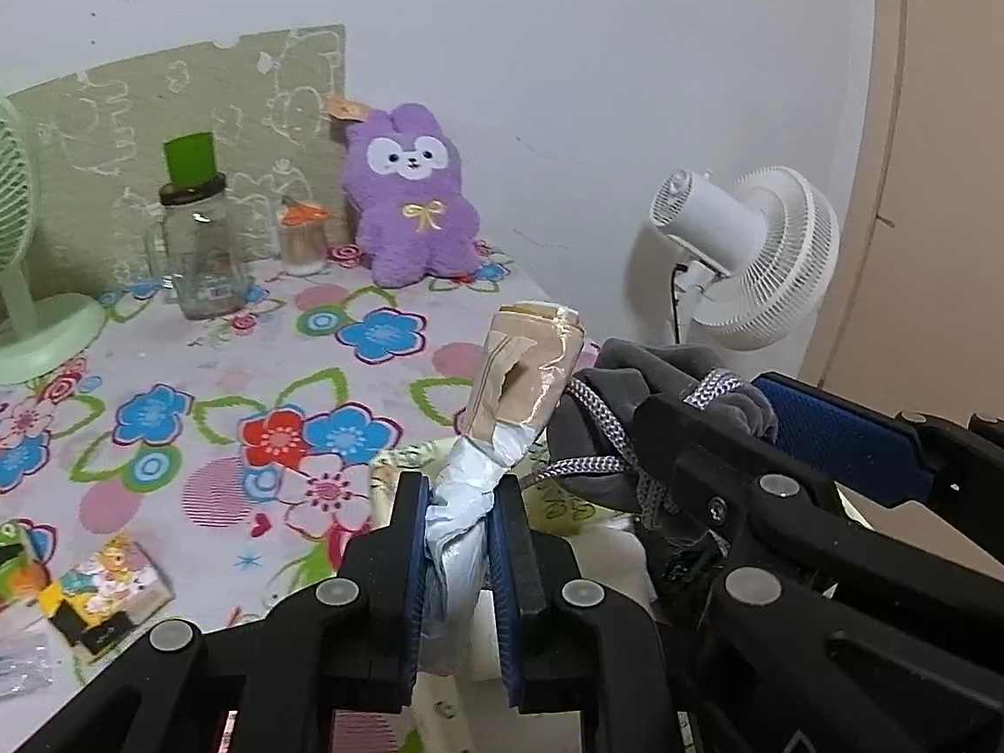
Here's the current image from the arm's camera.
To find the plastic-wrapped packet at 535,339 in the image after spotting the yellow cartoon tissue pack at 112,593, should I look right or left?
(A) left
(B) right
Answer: B
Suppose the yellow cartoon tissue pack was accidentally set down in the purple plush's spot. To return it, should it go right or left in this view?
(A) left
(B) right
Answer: A
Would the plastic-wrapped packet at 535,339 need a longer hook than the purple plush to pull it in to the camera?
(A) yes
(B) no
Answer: B
